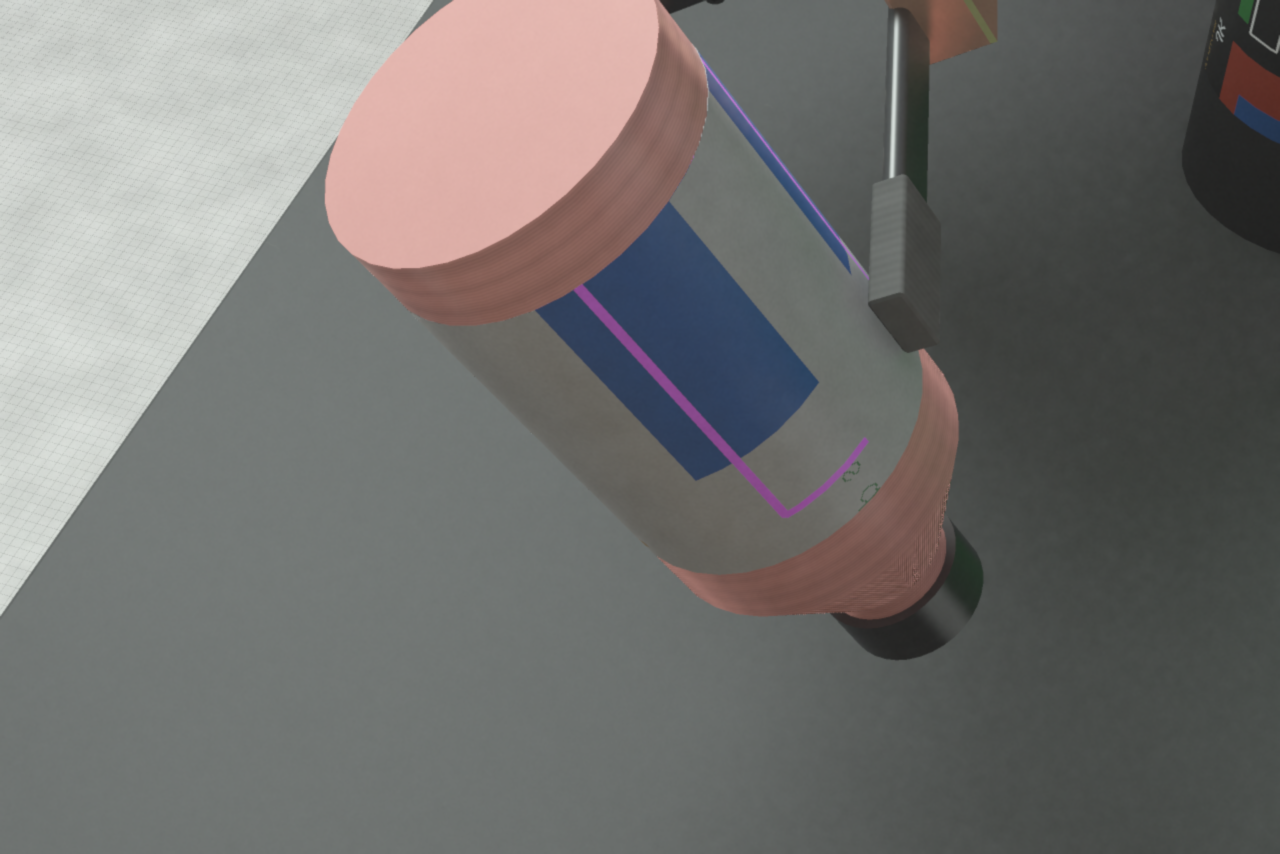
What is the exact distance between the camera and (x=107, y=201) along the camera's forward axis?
1854mm

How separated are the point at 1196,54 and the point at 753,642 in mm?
297

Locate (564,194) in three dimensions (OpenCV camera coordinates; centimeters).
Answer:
(-1.1, -3.4, 33.0)

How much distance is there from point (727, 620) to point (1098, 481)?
0.12 metres

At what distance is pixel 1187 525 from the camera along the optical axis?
0.63 metres

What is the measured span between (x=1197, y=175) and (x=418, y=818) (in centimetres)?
32.9

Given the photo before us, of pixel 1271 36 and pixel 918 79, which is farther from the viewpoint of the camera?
pixel 1271 36

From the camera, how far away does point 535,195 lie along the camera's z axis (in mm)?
333

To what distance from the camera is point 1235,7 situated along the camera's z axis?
670 mm

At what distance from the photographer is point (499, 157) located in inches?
13.51

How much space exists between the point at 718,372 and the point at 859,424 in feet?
0.11

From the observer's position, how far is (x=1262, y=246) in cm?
70.4

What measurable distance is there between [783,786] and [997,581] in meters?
0.09

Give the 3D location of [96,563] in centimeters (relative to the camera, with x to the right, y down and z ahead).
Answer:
(-14.7, 3.7, 61.7)

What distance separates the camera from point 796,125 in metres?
0.74

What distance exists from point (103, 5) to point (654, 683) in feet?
5.21

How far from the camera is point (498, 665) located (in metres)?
0.59

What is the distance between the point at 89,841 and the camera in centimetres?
55.6

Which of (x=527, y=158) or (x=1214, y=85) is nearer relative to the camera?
(x=527, y=158)

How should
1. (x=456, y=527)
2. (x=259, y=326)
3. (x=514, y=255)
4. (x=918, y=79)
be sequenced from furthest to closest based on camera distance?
(x=259, y=326) > (x=456, y=527) > (x=918, y=79) > (x=514, y=255)

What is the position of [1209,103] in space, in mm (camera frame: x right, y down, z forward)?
(175, -100, 699)

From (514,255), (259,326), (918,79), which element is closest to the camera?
(514,255)
